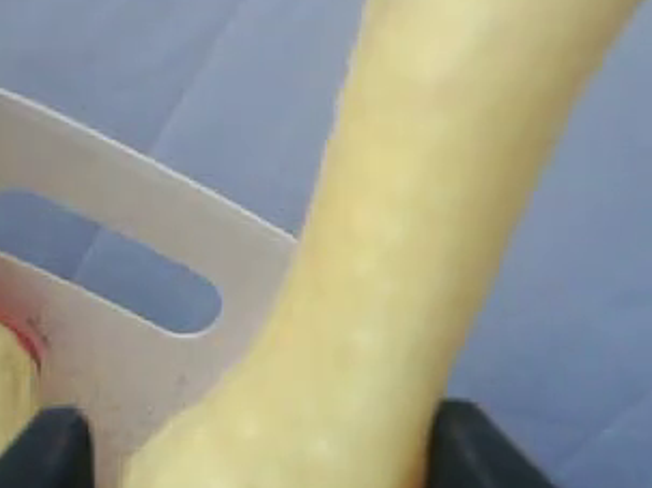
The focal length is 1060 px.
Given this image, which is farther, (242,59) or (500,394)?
(500,394)

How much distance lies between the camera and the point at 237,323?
1.002 ft

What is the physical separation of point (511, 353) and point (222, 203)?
25.1 cm

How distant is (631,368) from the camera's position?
50.5 cm

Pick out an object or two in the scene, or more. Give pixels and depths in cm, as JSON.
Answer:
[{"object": "held chicken", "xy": [431, 222], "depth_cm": 10.1}]

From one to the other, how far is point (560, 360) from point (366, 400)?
422 millimetres

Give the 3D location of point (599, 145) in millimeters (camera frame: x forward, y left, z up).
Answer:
(444, -112, 41)

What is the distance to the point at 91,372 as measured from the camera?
29.9cm

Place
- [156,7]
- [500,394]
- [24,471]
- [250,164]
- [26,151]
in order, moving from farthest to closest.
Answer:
[500,394]
[250,164]
[156,7]
[26,151]
[24,471]

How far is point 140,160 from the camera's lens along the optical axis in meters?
0.29

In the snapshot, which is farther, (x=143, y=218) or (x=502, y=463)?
(x=143, y=218)

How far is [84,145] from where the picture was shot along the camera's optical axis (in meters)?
0.29

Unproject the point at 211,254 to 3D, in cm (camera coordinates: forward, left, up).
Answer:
(30.9, 3.3, -0.3)

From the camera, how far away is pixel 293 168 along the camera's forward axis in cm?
48.4

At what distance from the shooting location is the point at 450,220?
4.00 inches

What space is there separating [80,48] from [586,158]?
0.743 feet

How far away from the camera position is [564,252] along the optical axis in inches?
18.80

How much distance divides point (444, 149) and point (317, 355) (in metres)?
0.02
